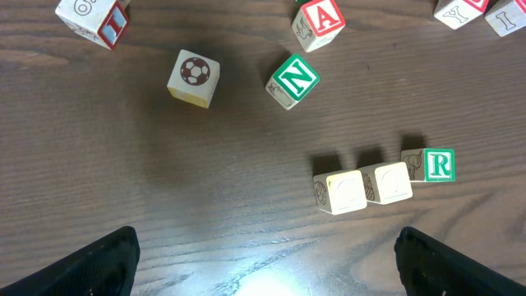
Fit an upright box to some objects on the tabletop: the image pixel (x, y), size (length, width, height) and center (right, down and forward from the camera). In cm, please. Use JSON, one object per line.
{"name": "wooden alphabet block", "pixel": [338, 192], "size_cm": [3.4, 3.2, 3.1], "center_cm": [5.9, 3.5, 22.0]}
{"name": "wooden alphabet block", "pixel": [295, 78], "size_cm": [3.3, 2.9, 3.0], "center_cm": [2.2, -5.1, 22.2]}
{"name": "wooden alphabet block", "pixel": [384, 183], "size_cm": [3.3, 3.1, 3.0], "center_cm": [10.0, 2.9, 22.7]}

